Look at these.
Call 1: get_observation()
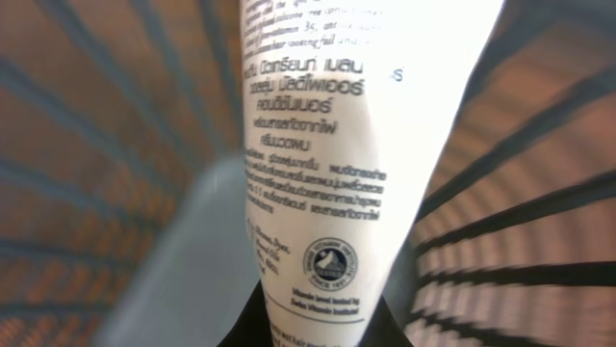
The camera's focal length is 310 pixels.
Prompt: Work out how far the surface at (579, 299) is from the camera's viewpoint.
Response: 12.8 centimeters

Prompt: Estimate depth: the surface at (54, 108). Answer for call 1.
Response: 17.1 centimeters

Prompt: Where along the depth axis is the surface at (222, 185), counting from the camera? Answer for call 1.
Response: 33.2 centimeters

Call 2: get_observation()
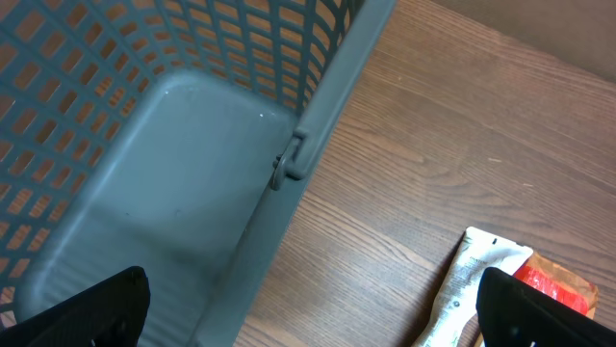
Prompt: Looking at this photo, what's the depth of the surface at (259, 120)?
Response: 42.0 centimeters

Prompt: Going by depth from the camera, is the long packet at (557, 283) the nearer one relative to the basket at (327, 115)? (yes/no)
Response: no

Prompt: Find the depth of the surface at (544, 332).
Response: 6.7 centimeters

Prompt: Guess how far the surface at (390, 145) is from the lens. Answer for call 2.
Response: 44.0 centimeters

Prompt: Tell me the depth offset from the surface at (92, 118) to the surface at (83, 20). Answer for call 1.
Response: -3.4 centimeters

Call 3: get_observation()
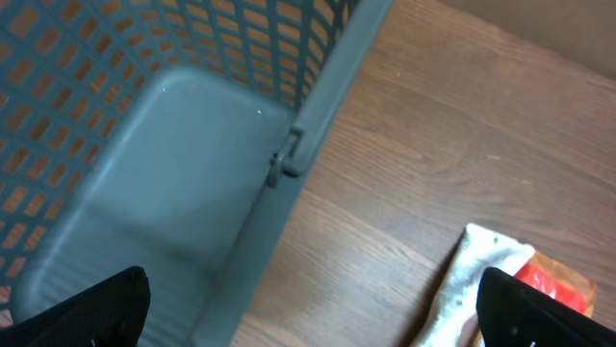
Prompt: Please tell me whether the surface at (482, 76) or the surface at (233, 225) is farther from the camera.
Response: the surface at (482, 76)

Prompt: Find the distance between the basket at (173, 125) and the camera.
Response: 41.3 centimeters

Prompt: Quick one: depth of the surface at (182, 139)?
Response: 40.9 centimeters

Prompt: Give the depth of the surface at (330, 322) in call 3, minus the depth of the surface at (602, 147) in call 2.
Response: -6.5 centimeters

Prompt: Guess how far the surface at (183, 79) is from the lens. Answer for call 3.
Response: 42.7 centimeters

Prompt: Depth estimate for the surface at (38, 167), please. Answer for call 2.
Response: 31.6 centimeters

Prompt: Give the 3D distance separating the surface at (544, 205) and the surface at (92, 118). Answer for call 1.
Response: 25.8 centimeters

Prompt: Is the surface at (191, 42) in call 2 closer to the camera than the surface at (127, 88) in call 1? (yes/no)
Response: no

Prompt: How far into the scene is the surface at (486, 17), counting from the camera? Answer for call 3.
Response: 49.7 centimeters

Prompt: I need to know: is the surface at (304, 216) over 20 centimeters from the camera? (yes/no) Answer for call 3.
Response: yes

